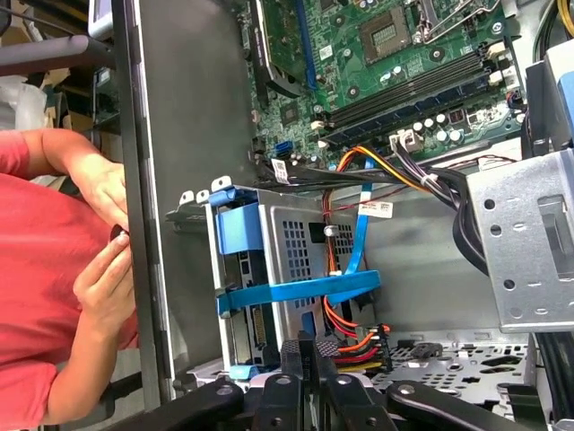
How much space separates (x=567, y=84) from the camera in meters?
0.116

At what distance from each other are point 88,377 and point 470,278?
0.598 m

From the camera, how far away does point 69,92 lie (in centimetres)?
217.1

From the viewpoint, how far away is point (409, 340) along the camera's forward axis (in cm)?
30.1

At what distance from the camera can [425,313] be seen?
303mm

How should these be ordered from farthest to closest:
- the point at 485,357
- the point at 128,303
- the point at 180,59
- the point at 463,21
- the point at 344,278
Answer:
the point at 128,303
the point at 180,59
the point at 463,21
the point at 485,357
the point at 344,278

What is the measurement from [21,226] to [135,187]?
52.5cm

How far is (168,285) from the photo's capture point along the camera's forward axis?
245 mm

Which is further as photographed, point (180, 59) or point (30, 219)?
point (30, 219)

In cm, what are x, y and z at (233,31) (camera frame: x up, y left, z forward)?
(21.9, 6.0, 41.0)

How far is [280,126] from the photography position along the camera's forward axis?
379 millimetres

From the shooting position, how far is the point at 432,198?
303 mm

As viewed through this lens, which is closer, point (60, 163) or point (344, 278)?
point (344, 278)

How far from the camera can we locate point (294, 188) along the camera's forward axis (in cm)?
29.3

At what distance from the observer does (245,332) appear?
0.216m

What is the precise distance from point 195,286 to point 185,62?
20.0 cm

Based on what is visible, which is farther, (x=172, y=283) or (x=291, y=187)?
(x=291, y=187)

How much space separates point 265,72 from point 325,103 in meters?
0.072

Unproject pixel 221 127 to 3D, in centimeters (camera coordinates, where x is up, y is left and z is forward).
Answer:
(9.2, 6.3, 35.1)

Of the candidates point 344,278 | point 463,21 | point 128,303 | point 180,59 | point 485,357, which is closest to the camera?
point 344,278

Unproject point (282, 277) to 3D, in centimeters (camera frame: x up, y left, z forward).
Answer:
(-3.5, 0.2, 22.1)

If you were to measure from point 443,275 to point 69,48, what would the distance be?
60.9 cm

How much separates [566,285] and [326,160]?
9.61 inches
